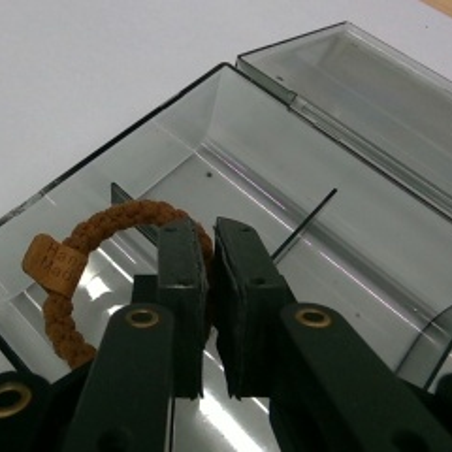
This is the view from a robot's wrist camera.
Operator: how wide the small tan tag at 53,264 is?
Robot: 0.5in
